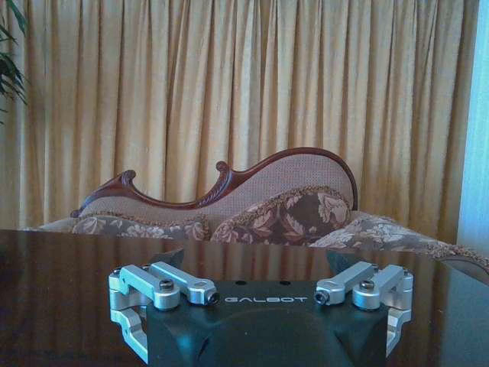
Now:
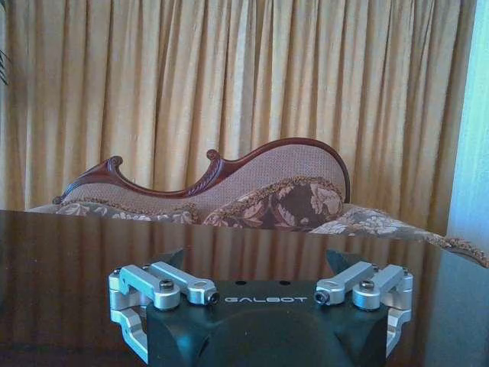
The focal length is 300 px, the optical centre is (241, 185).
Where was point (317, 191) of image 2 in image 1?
[324, 200]
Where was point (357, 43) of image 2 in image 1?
[361, 52]
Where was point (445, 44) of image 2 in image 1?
[450, 50]
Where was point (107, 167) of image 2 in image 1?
[121, 180]
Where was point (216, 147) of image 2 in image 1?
[225, 159]
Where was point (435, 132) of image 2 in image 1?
[443, 137]
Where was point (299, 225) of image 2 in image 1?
[307, 233]
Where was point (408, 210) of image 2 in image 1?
[417, 216]
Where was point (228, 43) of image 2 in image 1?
[235, 56]
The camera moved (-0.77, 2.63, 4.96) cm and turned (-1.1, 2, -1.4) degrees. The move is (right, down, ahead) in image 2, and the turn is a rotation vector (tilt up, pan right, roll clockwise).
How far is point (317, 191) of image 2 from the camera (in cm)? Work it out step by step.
Match in image 1: (324, 200)
Lens distortion: small
Corrected for the turn = (324, 200) rotated by (1.1, -2, 1.4) degrees = (312, 196)
Disparity in x = 312 − 317 = -5 px, too small to triangulate
Depth ≈ 146.5 cm
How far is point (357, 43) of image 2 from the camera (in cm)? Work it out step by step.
Match in image 1: (361, 52)
Lens distortion: small
Corrected for the turn = (361, 52) rotated by (1.1, -2, 1.4) degrees = (353, 50)
Disparity in y = 50 − 43 = 7 px, too small to triangulate
Depth ≈ 220.5 cm
